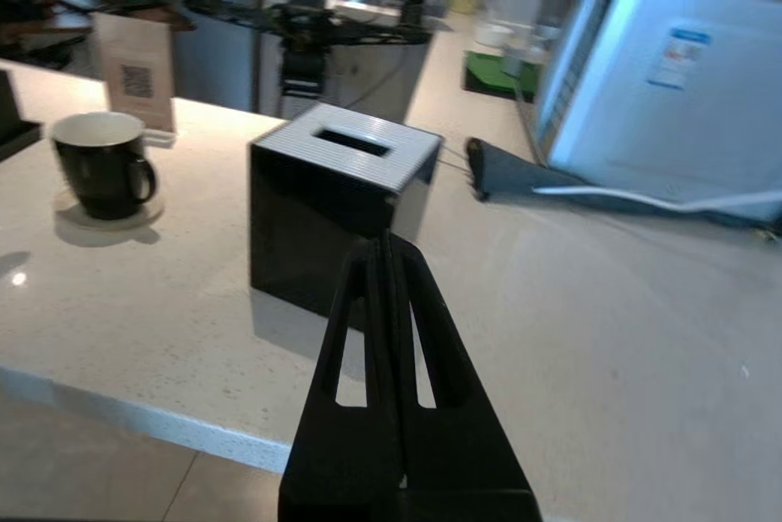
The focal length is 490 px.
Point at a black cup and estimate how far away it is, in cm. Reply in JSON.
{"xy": [109, 173], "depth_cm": 50.0}
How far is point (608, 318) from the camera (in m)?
0.514
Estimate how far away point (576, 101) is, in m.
0.634
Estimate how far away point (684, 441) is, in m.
0.404
